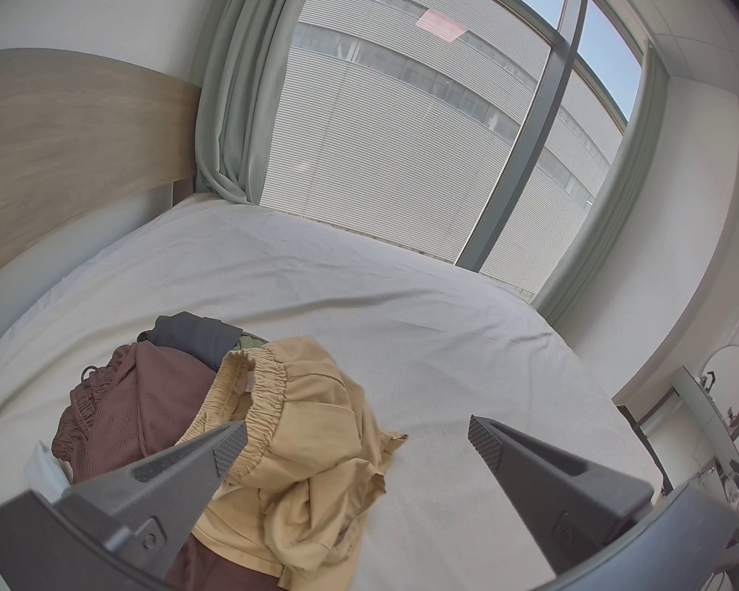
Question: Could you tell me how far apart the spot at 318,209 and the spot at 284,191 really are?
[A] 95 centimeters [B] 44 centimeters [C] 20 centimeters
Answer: C

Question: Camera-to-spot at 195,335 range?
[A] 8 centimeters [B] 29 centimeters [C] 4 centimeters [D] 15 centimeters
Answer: B

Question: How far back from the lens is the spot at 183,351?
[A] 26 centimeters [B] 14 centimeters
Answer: A

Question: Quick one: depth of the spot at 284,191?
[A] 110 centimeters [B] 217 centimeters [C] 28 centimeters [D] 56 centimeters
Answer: A

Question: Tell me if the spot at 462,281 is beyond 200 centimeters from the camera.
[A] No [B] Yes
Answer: A

